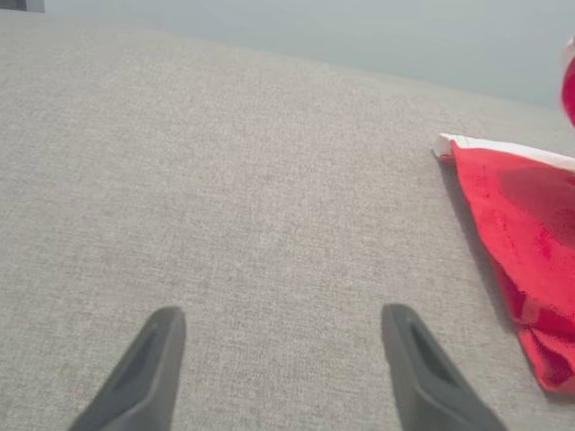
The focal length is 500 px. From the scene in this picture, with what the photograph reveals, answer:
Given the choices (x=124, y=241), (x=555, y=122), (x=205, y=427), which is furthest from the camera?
(x=555, y=122)

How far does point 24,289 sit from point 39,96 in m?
0.16

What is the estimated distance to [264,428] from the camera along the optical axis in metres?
0.16

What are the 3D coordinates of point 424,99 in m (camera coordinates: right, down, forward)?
(0.108, -0.091, 0.401)

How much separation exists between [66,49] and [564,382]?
0.37 metres

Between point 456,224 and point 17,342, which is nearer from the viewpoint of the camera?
point 17,342

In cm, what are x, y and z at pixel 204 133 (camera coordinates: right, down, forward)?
(-4.8, -4.7, 29.2)

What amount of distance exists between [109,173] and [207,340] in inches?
4.33

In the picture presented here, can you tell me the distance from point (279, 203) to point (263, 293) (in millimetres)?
60

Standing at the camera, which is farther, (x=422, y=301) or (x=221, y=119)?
(x=221, y=119)

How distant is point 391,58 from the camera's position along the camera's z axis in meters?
0.75

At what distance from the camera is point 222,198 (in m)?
0.24

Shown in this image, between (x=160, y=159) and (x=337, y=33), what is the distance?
1.769ft

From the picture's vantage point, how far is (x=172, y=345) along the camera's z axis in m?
0.09

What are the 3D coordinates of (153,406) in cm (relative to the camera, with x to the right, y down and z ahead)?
(-2.2, 3.1, 7.8)

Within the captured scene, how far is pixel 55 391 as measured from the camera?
159 mm

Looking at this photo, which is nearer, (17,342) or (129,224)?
(17,342)

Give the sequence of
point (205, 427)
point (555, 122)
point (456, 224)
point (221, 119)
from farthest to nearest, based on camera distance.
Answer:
point (555, 122), point (221, 119), point (456, 224), point (205, 427)

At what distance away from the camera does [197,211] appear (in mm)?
234

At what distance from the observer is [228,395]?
168 millimetres

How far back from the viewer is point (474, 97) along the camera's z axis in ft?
1.40

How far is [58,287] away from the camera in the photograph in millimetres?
189

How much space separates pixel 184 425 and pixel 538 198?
21.4 centimetres
